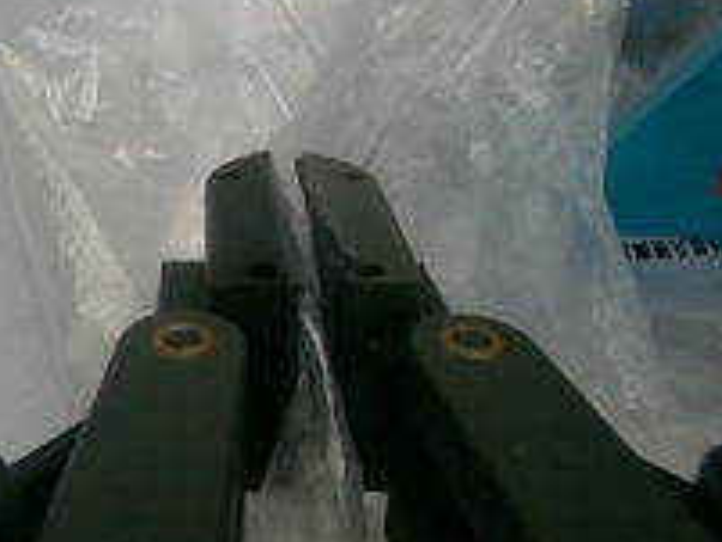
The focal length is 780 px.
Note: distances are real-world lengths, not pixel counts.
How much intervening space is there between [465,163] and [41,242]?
0.062 meters

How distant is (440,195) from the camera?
4.48 inches

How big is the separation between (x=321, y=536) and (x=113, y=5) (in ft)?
0.299

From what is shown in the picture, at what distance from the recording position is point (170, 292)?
0.085m

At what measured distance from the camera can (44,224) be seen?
0.106 metres

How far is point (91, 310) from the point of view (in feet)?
0.333

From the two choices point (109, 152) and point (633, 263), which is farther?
point (633, 263)

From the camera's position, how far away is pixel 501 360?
73 millimetres

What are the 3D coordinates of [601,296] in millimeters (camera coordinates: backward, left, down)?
(-114, -32, 3)

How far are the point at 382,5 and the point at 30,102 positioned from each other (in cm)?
6.1

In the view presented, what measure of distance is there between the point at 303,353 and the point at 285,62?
61 mm

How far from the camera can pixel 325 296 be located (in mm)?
86

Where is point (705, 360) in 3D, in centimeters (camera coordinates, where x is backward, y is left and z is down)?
(-13.1, -5.2, 1.4)

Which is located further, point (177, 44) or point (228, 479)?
point (177, 44)

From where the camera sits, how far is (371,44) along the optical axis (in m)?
0.129

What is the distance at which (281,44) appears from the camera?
0.130 meters

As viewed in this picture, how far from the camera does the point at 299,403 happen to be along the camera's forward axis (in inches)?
3.38

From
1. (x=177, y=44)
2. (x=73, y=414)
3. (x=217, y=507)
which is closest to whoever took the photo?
(x=217, y=507)

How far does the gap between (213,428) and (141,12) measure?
0.295 ft

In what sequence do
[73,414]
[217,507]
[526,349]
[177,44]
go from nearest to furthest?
[217,507] → [526,349] → [73,414] → [177,44]

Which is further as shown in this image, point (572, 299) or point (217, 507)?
point (572, 299)

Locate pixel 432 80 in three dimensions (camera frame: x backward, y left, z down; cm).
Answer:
(-12.1, -1.0, -2.9)
